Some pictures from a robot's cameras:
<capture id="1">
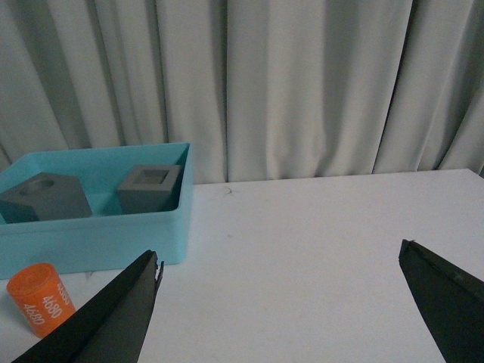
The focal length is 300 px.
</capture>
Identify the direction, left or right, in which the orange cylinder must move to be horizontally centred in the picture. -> right
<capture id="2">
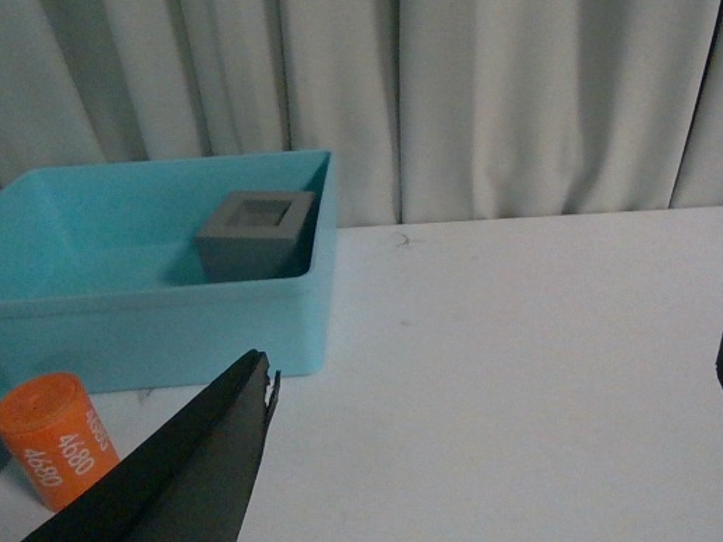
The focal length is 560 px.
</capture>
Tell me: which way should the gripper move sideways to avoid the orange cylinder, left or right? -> right
